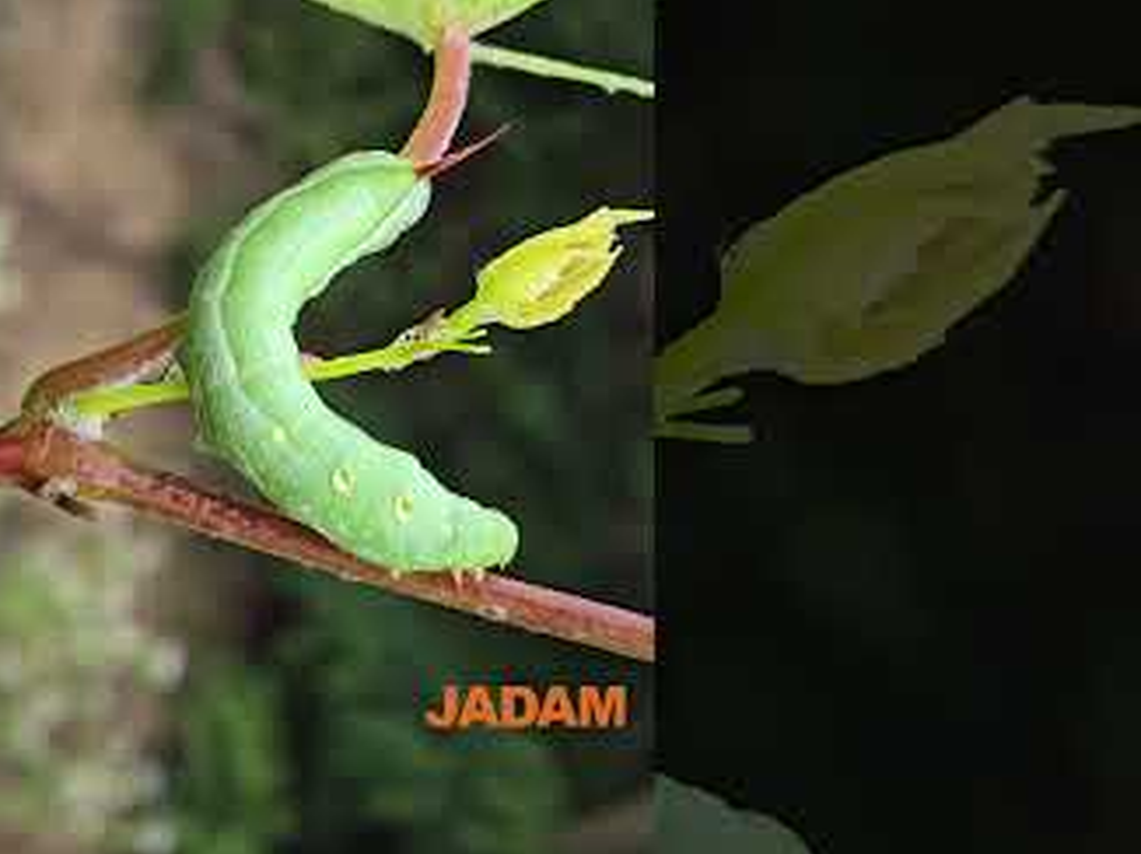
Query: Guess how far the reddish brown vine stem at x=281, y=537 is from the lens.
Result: 444 mm
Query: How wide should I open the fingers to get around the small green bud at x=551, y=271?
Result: 10 mm
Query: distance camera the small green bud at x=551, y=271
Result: 457 mm
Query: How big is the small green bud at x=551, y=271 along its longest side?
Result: 26 mm
